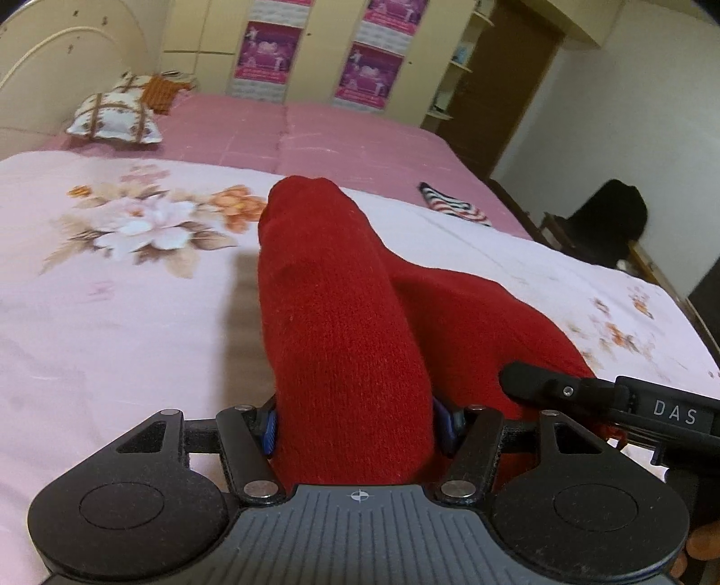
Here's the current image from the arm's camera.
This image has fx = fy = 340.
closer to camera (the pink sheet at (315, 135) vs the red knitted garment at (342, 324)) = the red knitted garment
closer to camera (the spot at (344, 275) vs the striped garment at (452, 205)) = the spot at (344, 275)
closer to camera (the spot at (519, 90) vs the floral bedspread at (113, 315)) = the floral bedspread at (113, 315)
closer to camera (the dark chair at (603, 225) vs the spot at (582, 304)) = the spot at (582, 304)
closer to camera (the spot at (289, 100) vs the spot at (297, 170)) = the spot at (297, 170)
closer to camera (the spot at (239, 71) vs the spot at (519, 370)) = the spot at (519, 370)
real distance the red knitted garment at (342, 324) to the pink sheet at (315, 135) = 1.290 m
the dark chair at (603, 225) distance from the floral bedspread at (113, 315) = 2.657 m
